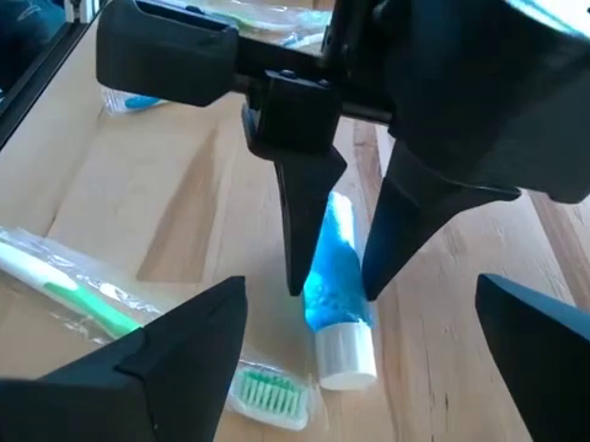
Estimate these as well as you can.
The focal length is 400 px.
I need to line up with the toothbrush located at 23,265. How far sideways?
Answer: left 151 mm
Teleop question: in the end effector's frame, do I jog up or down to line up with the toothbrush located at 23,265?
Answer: down
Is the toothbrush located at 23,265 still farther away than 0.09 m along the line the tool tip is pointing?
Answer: no
